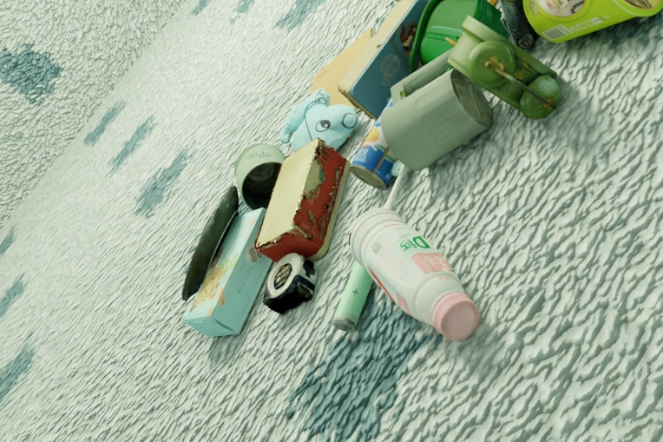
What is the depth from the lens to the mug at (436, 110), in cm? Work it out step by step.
Opposite edges: (388, 148), (482, 89)
Real size parallel to the image plane: about 12.9 cm
Size in the image = sqrt((482 - 388)^2 + (148 - 89)^2) = 111 px
Focal length: about 800 px
Depth = focal length * real size / size in the image = 800 * 12.9 / 111 = 93.0 cm
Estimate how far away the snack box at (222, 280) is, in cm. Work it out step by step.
Opposite edges: (265, 210), (203, 334)
Real size parallel to the image plane: about 18.8 cm
Size in the image = sqrt((265 - 203)^2 + (334 - 210)^2) = 139 px
Depth = focal length * real size / size in the image = 800 * 18.8 / 139 = 108.2 cm
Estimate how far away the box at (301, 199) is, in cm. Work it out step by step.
Opposite edges: (318, 139), (278, 260)
Real size parallel to the image plane: about 16.9 cm
Size in the image = sqrt((318 - 278)^2 + (260 - 139)^2) = 127 px
Depth = focal length * real size / size in the image = 800 * 16.9 / 127 = 106.5 cm
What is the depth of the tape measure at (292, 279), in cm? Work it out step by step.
Opposite edges: (287, 254), (287, 311)
Real size parallel to the image plane: about 7.0 cm
Size in the image = 311 - 254 = 57 px
Depth = focal length * real size / size in the image = 800 * 7.0 / 57 = 98.2 cm
